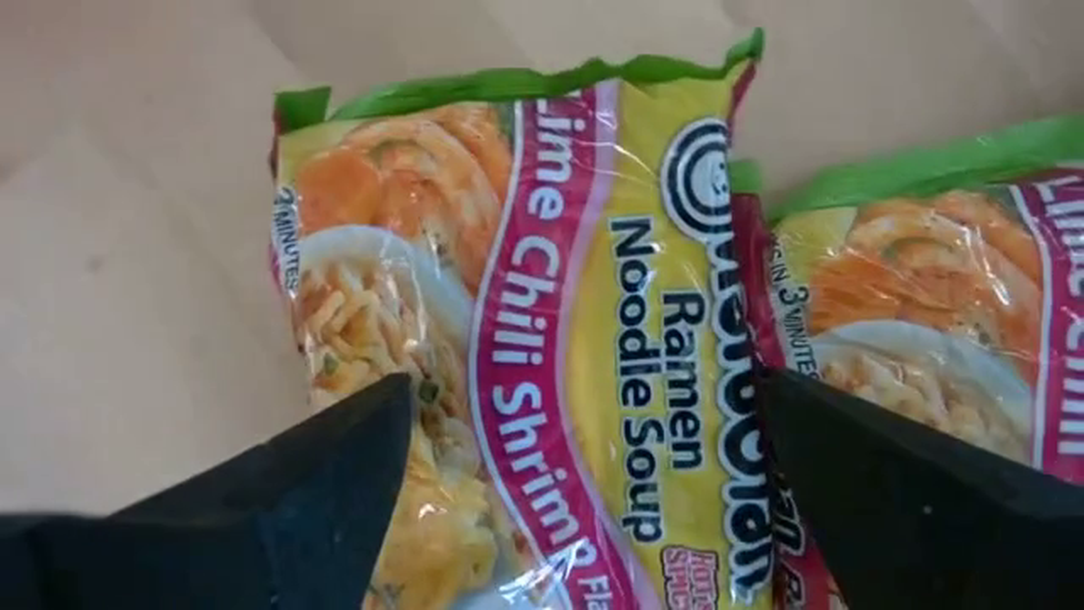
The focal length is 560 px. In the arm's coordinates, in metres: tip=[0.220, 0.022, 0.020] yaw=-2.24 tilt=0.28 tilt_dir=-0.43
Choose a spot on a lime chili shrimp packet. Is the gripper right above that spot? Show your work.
Lime chili shrimp packet: at (510, 322)
Going straight down, the gripper lands at: (596, 398)
Gap right in the image ~ -0.016 m
Gap up in the image ~ 0.015 m
Image right, in the arm's axes = (cos(yaw), sin(yaw)) = (cos(-2.24), sin(-2.24)) = (-0.620, -0.784)
Image up, in the arm's axes = (-sin(yaw), cos(yaw)) = (0.784, -0.620)
Move = gap right * image right + gap up * image up = -0.016 * (-0.620, -0.784) + 0.015 * (0.784, -0.620) = (0.022, 0.003) m
Target = tip + move = (0.220, 0.022) + (0.022, 0.003) = (0.242, 0.025) m
Length of the move = sqrt(0.022**2 + 0.003**2) = 0.022 m
Lined up (within 0.02 m)? 0.022 >= 0.02, so no
